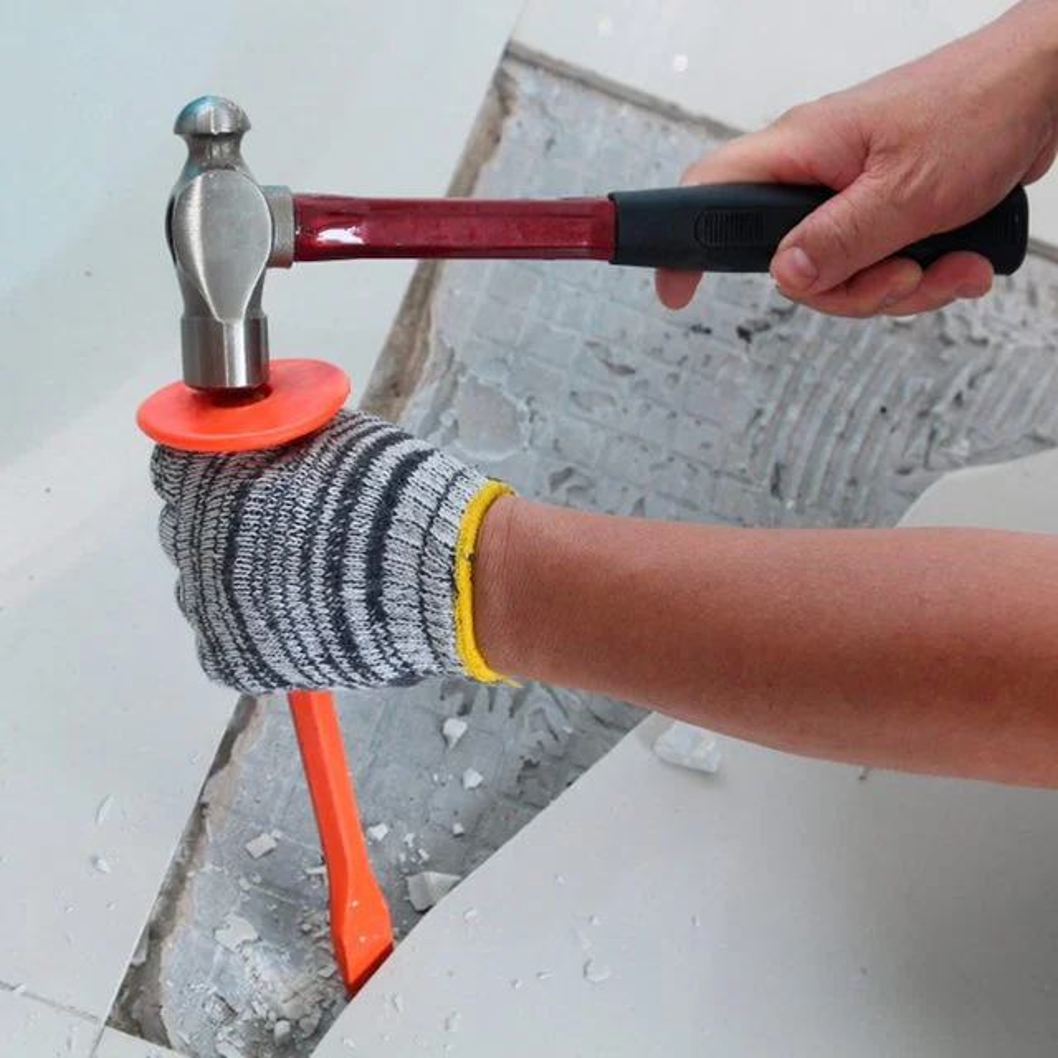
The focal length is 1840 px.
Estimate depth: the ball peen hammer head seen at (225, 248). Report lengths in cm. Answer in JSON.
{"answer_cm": 65.9}

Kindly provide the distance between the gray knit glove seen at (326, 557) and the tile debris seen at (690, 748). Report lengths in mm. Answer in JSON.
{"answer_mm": 237}

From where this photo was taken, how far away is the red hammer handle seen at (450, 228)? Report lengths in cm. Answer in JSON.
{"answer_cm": 69.9}

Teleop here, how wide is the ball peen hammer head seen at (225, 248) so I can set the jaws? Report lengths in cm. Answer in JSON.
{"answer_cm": 4.4}

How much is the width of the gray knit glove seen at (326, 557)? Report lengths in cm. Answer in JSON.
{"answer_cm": 10.0}

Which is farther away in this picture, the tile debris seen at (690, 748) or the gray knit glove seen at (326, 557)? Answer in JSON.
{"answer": "tile debris"}

